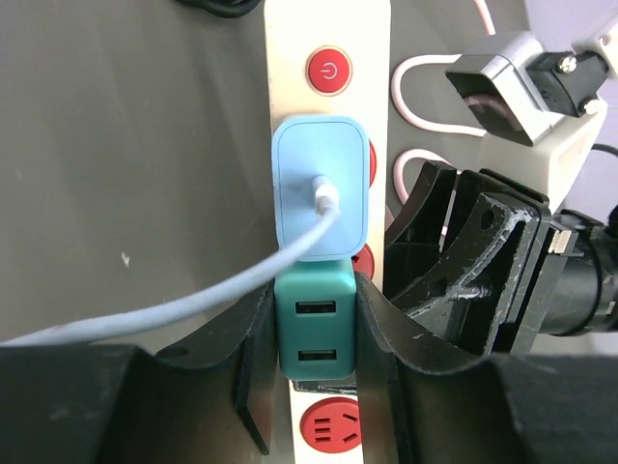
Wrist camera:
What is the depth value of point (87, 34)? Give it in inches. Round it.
approximately 7 in
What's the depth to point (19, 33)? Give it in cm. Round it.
approximately 17 cm
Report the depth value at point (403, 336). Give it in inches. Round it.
approximately 3 in
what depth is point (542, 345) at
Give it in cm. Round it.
approximately 43 cm
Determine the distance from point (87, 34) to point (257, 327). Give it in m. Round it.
approximately 0.18 m
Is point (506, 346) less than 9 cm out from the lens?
nope
